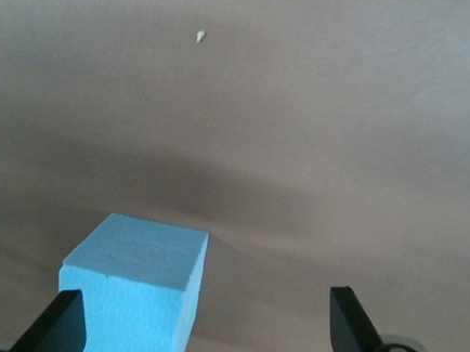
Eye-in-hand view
To aim the arm at the light blue block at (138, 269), jog it three centimetres left and zero centimetres up.
